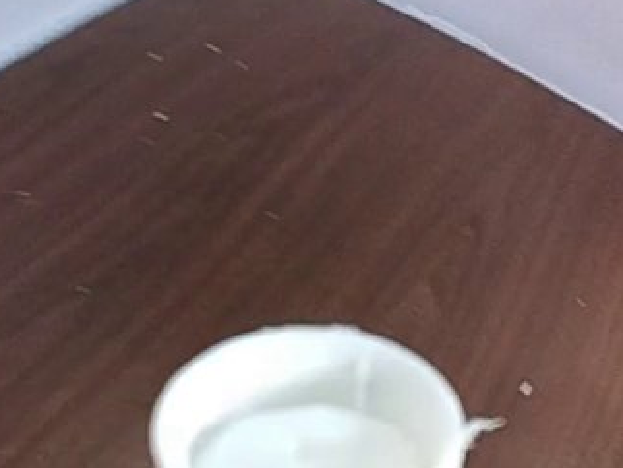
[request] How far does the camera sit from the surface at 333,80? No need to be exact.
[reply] Along the camera's viewing axis, the surface at 333,80 is 601 mm out.
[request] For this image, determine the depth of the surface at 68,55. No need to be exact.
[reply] In camera coordinates, the surface at 68,55 has a depth of 563 mm.
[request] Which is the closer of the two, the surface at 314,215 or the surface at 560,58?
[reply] From the camera's viewpoint, the closer of the surface at 314,215 and the surface at 560,58 is the surface at 314,215.
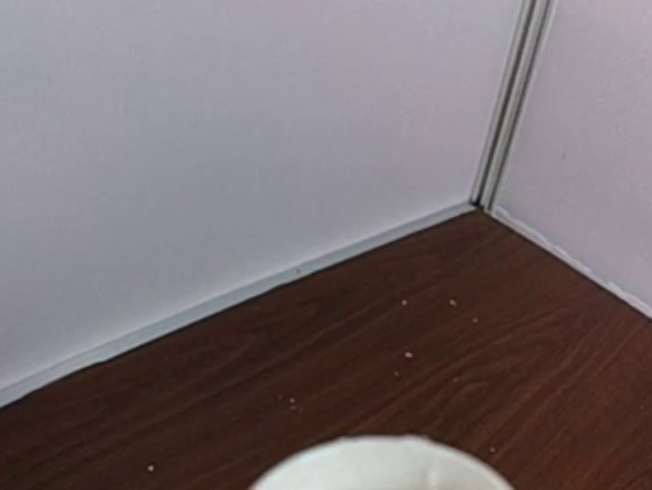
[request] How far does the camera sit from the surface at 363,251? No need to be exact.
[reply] Along the camera's viewing axis, the surface at 363,251 is 769 mm out.
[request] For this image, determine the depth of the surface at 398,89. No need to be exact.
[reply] In camera coordinates, the surface at 398,89 has a depth of 713 mm.
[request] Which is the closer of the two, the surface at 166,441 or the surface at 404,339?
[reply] From the camera's viewpoint, the closer of the surface at 166,441 and the surface at 404,339 is the surface at 166,441.
